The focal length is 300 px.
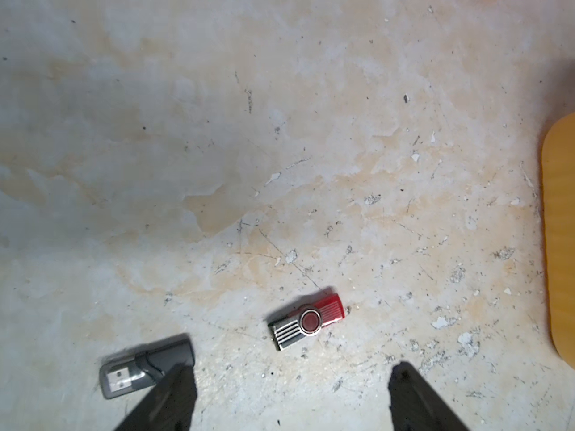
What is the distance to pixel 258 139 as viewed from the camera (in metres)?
0.218

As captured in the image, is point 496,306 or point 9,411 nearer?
point 9,411

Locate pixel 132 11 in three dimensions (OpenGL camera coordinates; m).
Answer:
(-0.104, 0.128, -0.202)

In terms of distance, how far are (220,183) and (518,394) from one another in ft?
1.010

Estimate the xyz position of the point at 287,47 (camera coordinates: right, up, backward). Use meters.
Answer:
(0.000, 0.120, -0.224)

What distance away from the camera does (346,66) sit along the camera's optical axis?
234 millimetres

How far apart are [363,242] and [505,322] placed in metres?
0.153

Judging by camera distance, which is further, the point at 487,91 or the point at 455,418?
the point at 487,91

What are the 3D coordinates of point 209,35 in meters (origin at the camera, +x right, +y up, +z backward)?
(-0.055, 0.120, -0.212)

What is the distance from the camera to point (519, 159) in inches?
10.58

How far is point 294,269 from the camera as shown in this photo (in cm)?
22.1

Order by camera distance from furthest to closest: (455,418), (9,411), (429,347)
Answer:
1. (429,347)
2. (9,411)
3. (455,418)

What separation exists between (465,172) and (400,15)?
0.138 meters

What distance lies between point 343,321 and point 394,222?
0.083 m

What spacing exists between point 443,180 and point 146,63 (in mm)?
243

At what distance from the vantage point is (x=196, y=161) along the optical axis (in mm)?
208

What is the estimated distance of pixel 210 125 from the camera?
8.30 inches

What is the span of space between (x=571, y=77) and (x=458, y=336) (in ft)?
0.880

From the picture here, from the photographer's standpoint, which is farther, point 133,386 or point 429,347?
point 429,347

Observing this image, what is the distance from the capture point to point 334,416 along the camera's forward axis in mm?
225

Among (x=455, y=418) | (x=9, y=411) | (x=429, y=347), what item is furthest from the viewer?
(x=429, y=347)

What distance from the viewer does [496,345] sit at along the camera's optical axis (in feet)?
0.847

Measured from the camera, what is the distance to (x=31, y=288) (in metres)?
0.187
